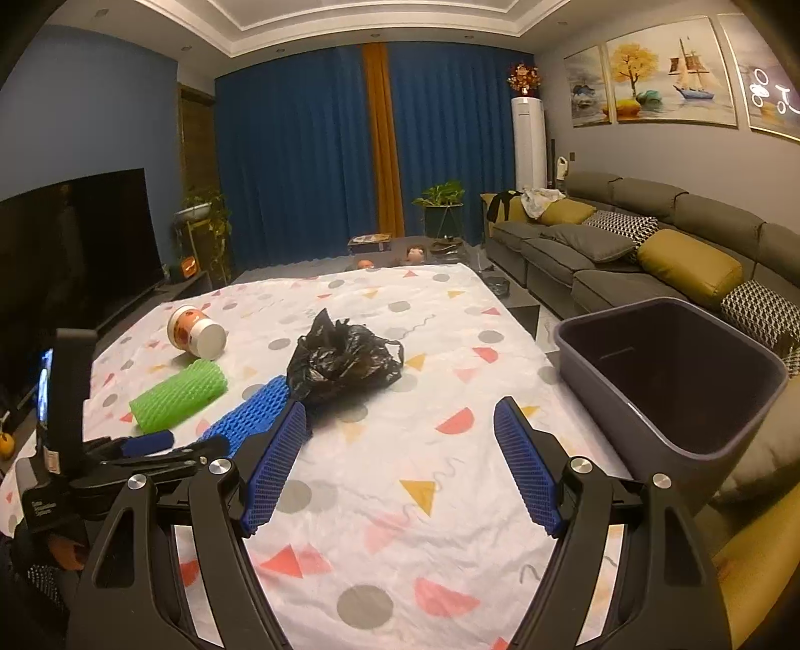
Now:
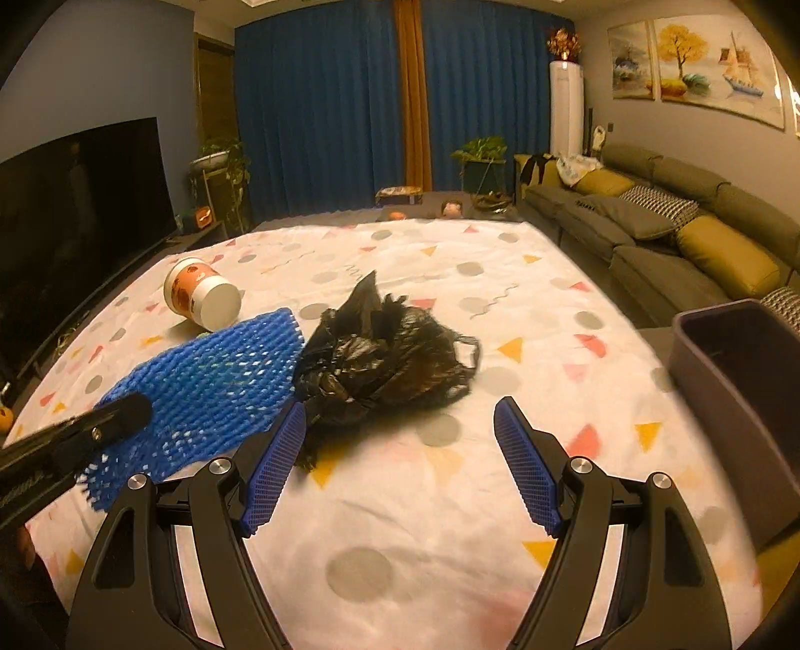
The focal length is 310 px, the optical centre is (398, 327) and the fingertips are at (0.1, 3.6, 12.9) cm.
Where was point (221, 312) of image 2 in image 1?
[212, 346]
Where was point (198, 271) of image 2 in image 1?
[193, 315]
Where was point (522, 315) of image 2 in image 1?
[431, 337]
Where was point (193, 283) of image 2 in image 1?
[191, 324]
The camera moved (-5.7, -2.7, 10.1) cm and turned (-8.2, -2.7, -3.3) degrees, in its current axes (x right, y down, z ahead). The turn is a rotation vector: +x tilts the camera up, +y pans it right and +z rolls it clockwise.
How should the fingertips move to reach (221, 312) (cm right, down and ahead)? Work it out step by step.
Same point in image 1: (212, 346)
Lens distortion: too large to triangulate
Depth by eye ≈ 27.2 cm
Right of the camera ≈ -17.6 cm
Down from the camera ≈ -1.5 cm
Offset = (right, down, depth) - fingertips = (-17.6, -1.5, 27.2) - (0.1, 3.6, 12.9) = (-17.7, -5.1, 14.3) cm
Between the fingers? no
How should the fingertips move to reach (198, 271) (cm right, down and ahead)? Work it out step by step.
Same point in image 1: (193, 315)
Lens distortion: too large to triangulate
Depth by eye ≈ 26.8 cm
Right of the camera ≈ -20.8 cm
Down from the camera ≈ -5.7 cm
Offset = (right, down, depth) - fingertips = (-20.8, -5.7, 26.8) - (0.1, 3.6, 12.9) = (-20.9, -9.3, 13.9) cm
Between the fingers? no
